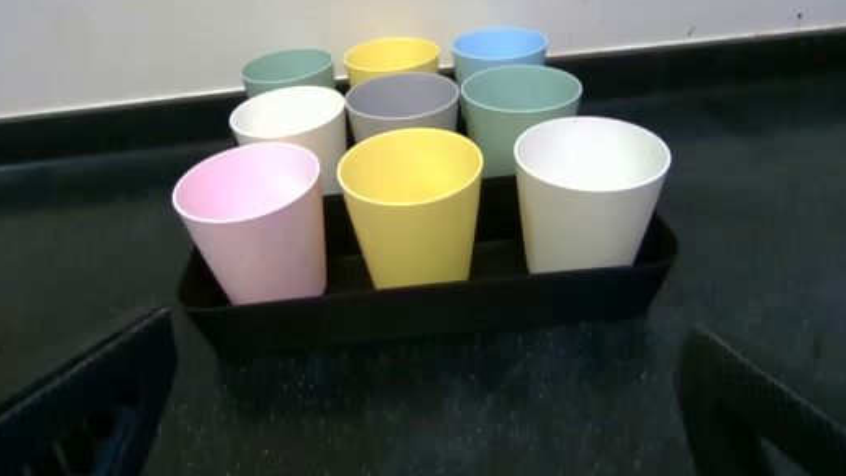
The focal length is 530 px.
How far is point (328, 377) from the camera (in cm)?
27.1
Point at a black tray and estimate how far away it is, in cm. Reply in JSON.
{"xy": [426, 304], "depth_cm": 26.7}
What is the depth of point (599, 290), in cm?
26.6
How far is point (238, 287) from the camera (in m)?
0.272
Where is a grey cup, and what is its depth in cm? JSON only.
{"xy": [401, 105], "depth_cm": 37.9}
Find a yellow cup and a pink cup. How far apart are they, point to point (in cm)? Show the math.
Yellow cup: at (409, 207), depth ≈ 24.1 cm
Pink cup: at (255, 222), depth ≈ 24.7 cm
Offset across the image ≈ 7.2 cm
Depth offset = 24.7 - 24.1 = 0.6 cm
Straight-line distance = √(offset across the image² + depth offset²) = √(7.2² + 0.6²) = 7.2 cm
